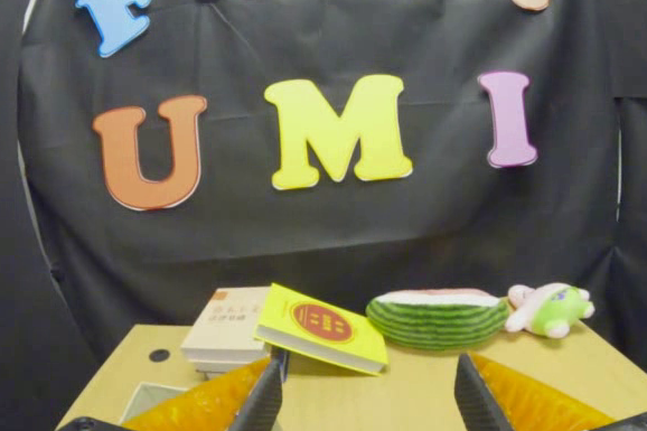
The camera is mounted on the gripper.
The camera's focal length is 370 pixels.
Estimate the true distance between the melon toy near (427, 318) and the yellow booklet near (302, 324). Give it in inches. Around 9.4 inches.
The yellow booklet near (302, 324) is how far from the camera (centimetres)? 66.5 centimetres from the camera.
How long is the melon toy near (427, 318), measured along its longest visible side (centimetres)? About 28.9 centimetres.
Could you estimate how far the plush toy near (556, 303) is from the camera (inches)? About 26.3 inches from the camera.
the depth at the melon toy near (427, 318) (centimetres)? I'd estimate 68.7 centimetres.
